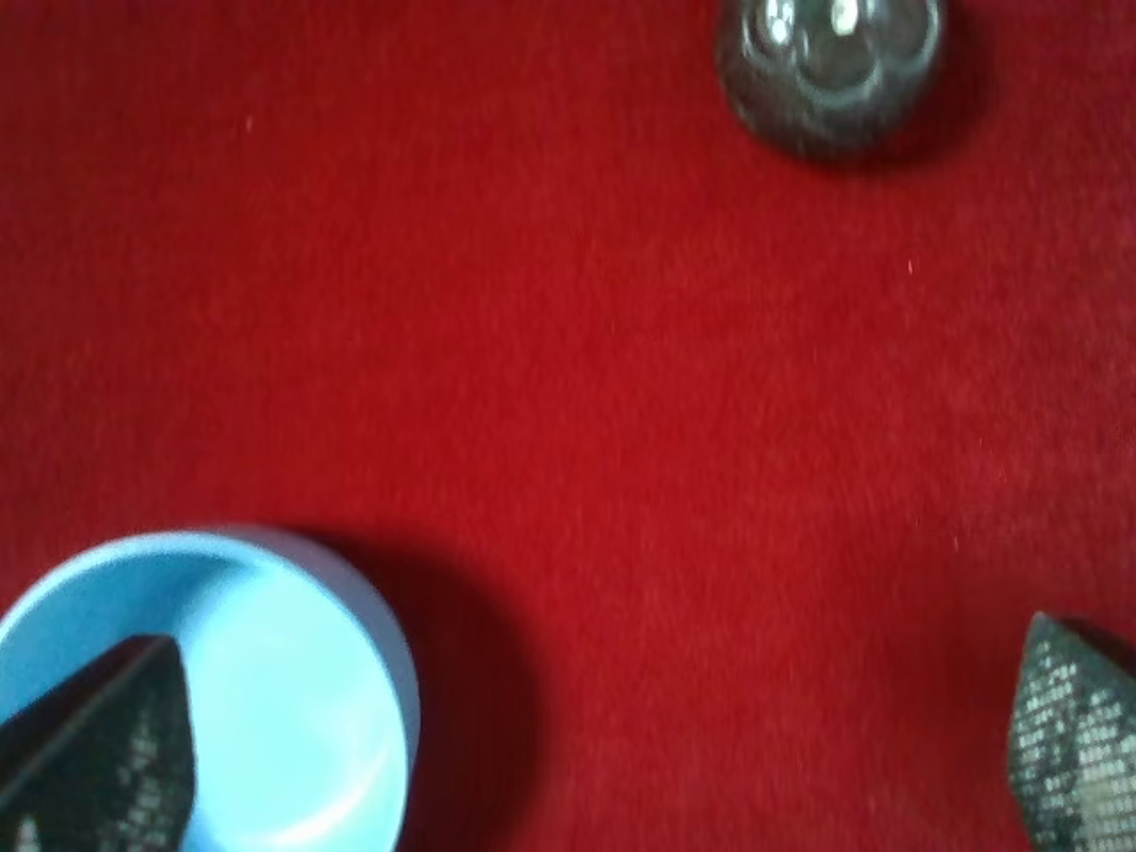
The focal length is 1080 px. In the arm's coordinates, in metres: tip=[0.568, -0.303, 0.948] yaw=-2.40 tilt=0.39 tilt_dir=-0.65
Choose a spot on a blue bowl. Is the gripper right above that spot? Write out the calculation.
Blue bowl: pixel (293, 648)
Where the gripper would land: (607, 516)
Offset right in the image ≈ -0.094 m
Offset up in the image ≈ -0.039 m
Image right, in the arm's axes = (cos(yaw), sin(yaw)) = (cos(-2.40), sin(-2.40)) = (-0.737, -0.675)
Image up, in the arm's axes = (-sin(yaw), cos(yaw)) = (0.675, -0.737)
Move = offset right × image right + offset up × image up = -0.094 × (-0.737, -0.675) + (-0.039) × (0.675, -0.737) = (0.043, 0.092) m
New position = tip + move = (0.568, -0.303) + (0.043, 0.092) = (0.611, -0.211) m
Distance to move = √(0.043² + 0.092²) = 0.102 m
Lined up (within 0.02 m)? 0.102 ≥ 0.02, so no
